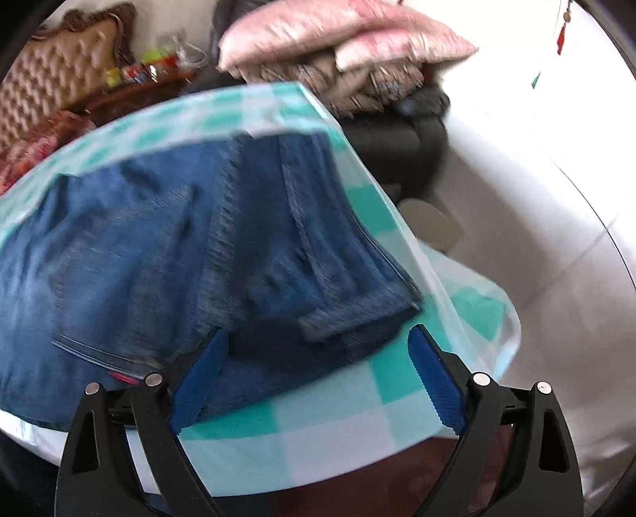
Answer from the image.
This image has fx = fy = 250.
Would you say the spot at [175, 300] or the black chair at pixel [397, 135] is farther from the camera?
the black chair at pixel [397, 135]
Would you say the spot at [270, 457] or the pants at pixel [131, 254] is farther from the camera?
the pants at pixel [131, 254]
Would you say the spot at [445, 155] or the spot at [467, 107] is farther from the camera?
the spot at [445, 155]
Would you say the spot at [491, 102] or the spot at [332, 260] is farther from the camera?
the spot at [491, 102]
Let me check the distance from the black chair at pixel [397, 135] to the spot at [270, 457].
around 0.840m
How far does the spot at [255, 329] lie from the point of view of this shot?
around 0.119m
